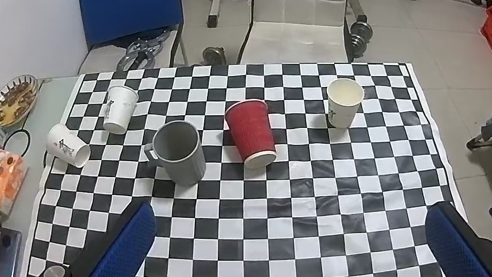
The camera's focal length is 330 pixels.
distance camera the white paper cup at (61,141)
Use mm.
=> 556
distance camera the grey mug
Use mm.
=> 582
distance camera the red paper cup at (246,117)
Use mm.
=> 604
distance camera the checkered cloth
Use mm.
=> 503
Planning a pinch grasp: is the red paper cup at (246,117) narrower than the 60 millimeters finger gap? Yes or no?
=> No
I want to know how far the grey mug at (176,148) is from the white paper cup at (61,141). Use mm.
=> 263
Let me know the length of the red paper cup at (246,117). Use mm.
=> 128
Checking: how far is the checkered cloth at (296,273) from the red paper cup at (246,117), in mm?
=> 294
